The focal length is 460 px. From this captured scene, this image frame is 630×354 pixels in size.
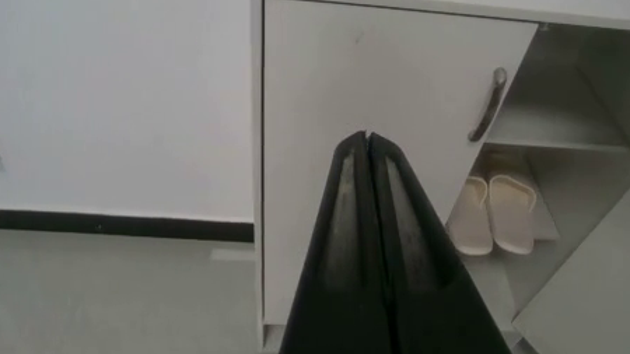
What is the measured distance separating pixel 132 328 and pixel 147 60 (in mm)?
620

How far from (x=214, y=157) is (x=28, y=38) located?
0.407 m

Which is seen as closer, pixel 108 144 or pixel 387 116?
pixel 387 116

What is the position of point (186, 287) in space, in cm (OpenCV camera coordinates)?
(-31.7, 27.2, 115.2)

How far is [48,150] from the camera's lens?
102.0cm

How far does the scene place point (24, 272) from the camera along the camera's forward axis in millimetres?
1147

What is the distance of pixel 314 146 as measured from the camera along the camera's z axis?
551mm

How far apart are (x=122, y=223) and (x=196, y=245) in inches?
7.61

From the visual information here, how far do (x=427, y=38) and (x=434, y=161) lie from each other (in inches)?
7.19

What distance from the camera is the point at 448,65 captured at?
47.4cm

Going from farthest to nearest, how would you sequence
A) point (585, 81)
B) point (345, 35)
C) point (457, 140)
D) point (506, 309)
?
point (506, 309)
point (585, 81)
point (457, 140)
point (345, 35)

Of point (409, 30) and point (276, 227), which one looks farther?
point (276, 227)

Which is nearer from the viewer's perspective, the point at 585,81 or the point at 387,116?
the point at 387,116

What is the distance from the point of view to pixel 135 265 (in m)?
1.179

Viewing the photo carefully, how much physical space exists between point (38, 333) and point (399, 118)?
0.991 metres

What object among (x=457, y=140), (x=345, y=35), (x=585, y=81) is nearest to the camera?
(x=345, y=35)

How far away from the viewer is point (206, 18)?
30.92 inches

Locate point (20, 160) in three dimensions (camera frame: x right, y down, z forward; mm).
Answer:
(-660, -38, 1043)

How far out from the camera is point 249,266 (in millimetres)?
1198

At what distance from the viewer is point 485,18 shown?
0.437m

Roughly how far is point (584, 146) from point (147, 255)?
1.017 metres

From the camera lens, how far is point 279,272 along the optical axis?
2.507 ft

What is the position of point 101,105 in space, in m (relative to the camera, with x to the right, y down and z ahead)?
(-0.427, -0.144, 0.926)
